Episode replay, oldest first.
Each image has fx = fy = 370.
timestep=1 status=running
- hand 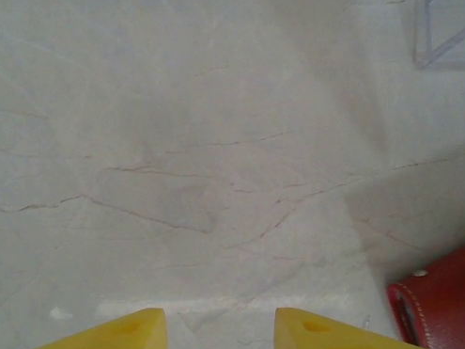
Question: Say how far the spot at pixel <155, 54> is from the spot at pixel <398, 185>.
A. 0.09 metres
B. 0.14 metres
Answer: B

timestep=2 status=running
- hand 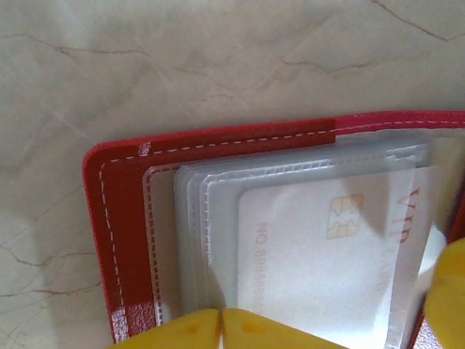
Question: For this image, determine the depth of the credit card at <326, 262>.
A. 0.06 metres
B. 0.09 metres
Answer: B

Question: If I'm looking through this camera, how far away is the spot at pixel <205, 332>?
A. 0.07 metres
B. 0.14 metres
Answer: A

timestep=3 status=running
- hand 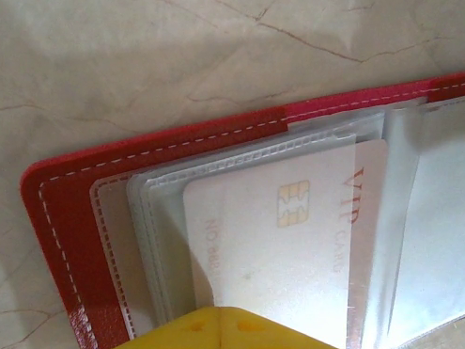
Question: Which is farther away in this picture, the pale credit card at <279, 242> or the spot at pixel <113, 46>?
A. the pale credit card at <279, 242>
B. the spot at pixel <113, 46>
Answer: A

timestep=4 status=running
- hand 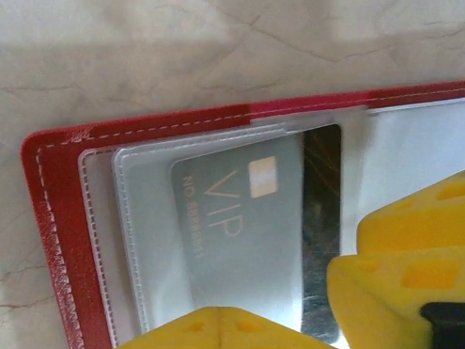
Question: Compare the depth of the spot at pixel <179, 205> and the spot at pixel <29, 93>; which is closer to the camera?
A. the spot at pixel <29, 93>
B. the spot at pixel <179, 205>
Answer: A

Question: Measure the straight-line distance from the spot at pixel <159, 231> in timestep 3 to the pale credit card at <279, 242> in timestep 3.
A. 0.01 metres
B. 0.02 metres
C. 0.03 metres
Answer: C

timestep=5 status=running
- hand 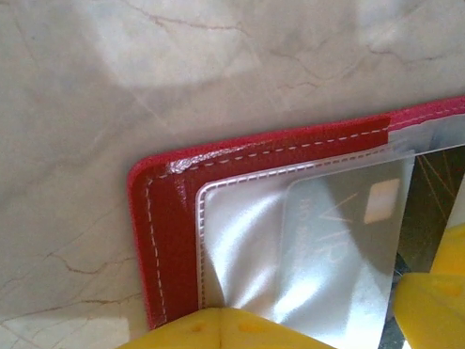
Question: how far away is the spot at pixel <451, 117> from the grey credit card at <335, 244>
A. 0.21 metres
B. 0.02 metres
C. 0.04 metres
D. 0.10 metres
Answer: C

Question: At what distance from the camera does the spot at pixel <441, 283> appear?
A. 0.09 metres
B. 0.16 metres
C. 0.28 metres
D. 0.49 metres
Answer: A

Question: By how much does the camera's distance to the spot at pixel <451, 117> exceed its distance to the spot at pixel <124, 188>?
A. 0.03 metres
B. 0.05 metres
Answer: A

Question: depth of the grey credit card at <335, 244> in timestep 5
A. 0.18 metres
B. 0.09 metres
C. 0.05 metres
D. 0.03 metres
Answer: B

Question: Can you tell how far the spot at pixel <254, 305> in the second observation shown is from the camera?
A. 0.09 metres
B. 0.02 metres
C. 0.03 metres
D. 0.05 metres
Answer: A

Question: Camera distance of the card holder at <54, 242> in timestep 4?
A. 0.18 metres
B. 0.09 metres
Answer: B

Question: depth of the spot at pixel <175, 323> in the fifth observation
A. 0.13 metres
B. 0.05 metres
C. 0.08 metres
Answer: C

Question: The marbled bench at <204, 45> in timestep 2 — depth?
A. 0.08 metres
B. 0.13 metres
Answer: A

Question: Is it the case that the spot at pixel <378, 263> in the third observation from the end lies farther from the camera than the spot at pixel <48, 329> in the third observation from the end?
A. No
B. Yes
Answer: B

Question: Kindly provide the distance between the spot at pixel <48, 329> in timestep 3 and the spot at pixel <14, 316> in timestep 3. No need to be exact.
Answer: 0.01 metres

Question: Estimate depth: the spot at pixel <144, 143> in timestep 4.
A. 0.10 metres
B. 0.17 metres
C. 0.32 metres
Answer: A

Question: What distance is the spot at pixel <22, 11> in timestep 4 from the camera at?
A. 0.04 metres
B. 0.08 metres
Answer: B

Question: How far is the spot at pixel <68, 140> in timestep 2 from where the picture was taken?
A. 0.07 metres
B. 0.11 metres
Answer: A

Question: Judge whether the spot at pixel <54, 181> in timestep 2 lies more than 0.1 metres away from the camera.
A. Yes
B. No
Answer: B

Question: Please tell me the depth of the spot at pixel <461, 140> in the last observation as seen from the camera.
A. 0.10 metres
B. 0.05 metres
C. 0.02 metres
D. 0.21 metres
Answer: A

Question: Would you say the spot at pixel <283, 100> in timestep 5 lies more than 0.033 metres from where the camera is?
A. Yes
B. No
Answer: A

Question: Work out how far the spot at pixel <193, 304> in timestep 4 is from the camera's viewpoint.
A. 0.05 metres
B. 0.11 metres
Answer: B

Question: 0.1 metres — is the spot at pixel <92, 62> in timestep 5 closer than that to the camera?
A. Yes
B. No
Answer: A

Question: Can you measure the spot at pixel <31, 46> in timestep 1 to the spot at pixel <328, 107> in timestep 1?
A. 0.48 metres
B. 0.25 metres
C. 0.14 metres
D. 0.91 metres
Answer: C

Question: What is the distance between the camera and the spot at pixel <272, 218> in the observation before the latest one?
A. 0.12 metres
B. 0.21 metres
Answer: A

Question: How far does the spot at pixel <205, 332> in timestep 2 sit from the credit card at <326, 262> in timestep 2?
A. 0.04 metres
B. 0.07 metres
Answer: A

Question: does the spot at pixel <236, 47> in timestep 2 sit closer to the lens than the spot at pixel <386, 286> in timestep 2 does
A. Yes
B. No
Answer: A

